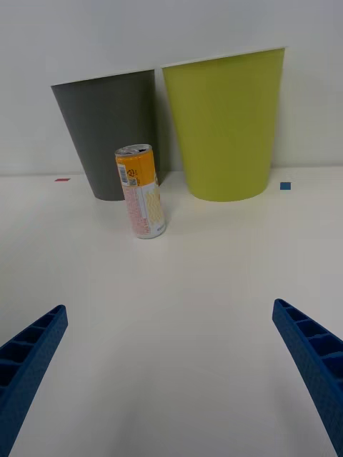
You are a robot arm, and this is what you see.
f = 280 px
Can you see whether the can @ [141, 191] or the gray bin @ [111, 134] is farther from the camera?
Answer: gray bin
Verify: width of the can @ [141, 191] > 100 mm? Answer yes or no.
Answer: no
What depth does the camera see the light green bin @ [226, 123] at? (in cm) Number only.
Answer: 43.0
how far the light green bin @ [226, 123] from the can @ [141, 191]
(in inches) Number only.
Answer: 6.8
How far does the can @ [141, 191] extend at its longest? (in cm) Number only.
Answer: 14.1
